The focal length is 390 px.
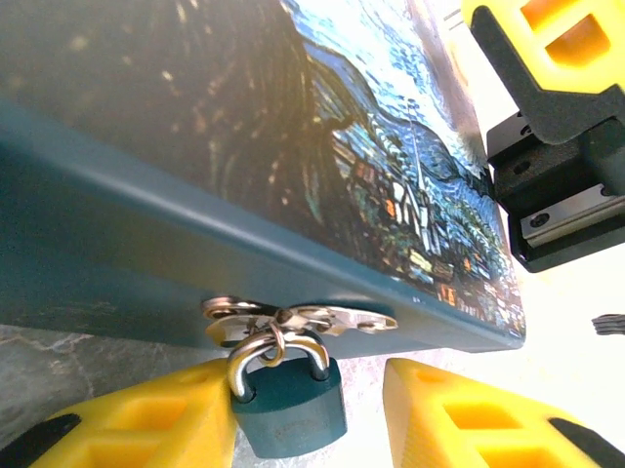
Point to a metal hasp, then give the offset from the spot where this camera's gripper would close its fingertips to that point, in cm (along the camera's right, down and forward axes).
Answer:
[303,319], offset (-0.2, -2.0, -2.5)

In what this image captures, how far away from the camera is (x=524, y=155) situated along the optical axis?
0.138 meters

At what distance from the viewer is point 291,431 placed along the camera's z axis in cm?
7.9

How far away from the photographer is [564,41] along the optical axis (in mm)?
90

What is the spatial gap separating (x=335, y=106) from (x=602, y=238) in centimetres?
8.8

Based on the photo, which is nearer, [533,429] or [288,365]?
[533,429]

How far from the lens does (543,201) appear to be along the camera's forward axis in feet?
0.397

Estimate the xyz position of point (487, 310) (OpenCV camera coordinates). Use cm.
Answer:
(4.4, 1.9, 9.4)

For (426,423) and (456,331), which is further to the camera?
(456,331)

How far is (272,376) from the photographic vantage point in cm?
8.6

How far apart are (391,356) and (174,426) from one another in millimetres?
150

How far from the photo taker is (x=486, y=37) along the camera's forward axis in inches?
3.68

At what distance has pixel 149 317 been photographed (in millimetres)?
76

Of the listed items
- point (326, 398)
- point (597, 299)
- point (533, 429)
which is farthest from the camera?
point (597, 299)

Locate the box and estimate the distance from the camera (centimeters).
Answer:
(293, 146), 5.2 centimeters

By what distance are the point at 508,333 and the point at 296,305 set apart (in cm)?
6.7

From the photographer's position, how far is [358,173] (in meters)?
0.064

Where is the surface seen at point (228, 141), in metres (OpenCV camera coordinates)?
(-0.009, -0.010, 0.043)

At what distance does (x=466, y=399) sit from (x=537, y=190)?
0.263ft
